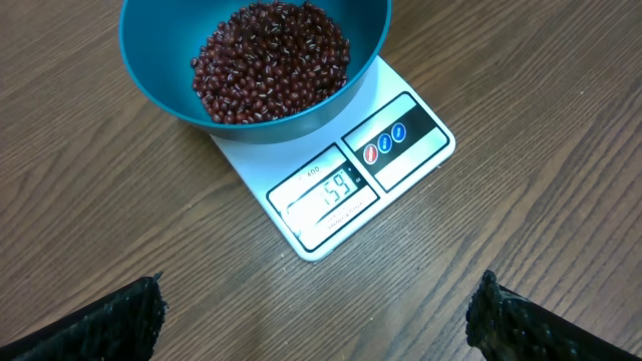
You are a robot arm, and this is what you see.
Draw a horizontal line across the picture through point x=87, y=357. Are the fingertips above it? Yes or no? Yes.
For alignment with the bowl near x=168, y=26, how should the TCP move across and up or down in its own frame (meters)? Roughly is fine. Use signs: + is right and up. -0.11, 0.07
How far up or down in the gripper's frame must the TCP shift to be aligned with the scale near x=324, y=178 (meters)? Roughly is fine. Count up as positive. -0.04
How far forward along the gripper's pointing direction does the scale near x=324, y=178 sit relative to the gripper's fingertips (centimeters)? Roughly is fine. 15
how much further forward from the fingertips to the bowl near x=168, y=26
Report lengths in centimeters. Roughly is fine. 19
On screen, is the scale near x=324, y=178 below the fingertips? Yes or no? No.
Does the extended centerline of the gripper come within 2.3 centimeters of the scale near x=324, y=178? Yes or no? No.
